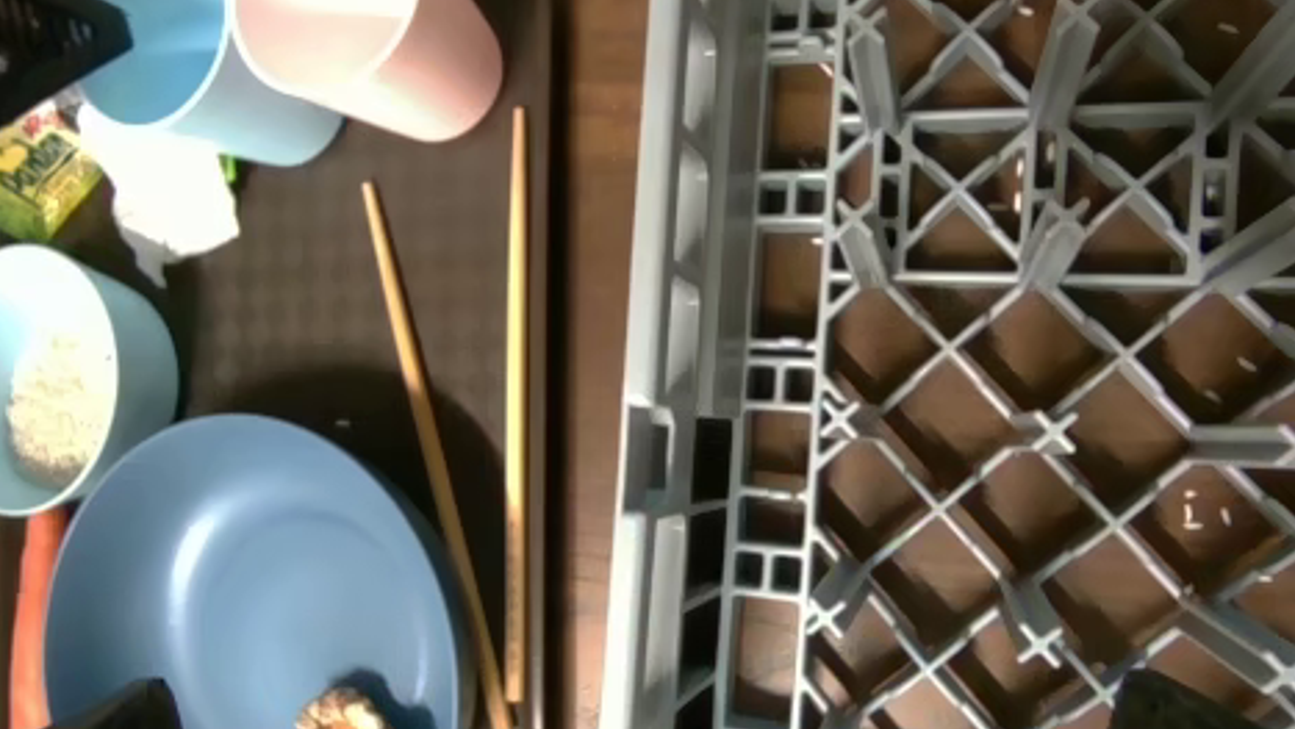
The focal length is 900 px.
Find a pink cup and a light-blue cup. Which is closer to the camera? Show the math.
Pink cup: at (364, 29), depth: about 35.1 cm
Light-blue cup: at (26, 297), depth: about 41.6 cm
Depths: 35.1 < 41.6
Closer: pink cup
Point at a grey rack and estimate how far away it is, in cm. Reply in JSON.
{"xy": [1252, 109], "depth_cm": 26.7}
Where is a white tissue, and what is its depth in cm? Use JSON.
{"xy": [162, 164], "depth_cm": 40.0}
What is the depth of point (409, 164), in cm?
38.5
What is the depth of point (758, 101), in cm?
32.2
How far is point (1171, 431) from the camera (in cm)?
29.2
